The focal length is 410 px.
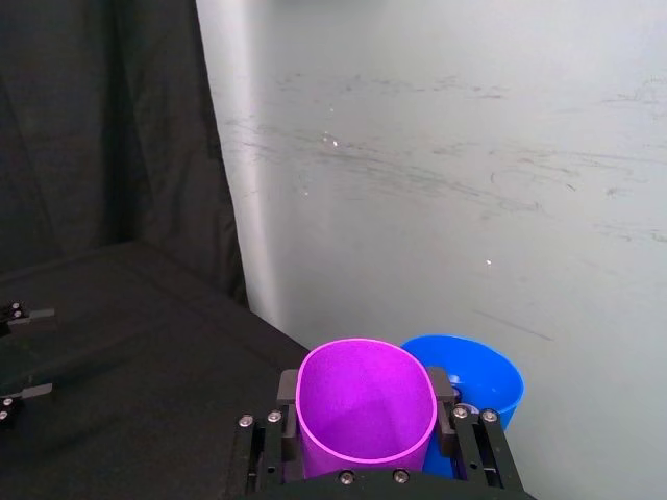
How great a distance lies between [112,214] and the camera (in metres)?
0.795

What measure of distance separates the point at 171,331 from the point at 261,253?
0.539m

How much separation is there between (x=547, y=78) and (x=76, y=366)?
0.653m

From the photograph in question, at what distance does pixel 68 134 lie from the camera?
700 millimetres

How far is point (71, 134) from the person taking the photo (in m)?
0.702

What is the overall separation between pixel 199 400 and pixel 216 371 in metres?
0.045

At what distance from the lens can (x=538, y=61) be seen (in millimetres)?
489

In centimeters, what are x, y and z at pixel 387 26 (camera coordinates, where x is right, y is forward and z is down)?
(8.2, 61.5, -33.8)

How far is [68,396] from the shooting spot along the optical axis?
1.414ft

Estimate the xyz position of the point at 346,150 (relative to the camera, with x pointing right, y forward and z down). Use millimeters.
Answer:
(25, 749, -183)

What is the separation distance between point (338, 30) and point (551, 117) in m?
0.376

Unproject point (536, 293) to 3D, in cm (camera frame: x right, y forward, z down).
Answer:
(28.9, 58.0, 6.0)

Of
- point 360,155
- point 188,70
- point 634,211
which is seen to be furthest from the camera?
point 188,70

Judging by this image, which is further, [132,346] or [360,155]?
[360,155]

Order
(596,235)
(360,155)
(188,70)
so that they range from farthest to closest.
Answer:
1. (188,70)
2. (360,155)
3. (596,235)

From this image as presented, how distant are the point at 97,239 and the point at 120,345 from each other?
361 mm

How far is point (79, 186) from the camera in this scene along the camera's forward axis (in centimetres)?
73.6

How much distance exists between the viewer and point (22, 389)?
17.35 inches

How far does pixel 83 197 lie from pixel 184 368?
0.460m

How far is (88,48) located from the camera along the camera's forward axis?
675 millimetres

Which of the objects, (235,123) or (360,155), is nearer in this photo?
(360,155)

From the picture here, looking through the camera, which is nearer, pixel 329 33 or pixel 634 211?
pixel 634 211

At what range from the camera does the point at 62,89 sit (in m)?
0.672
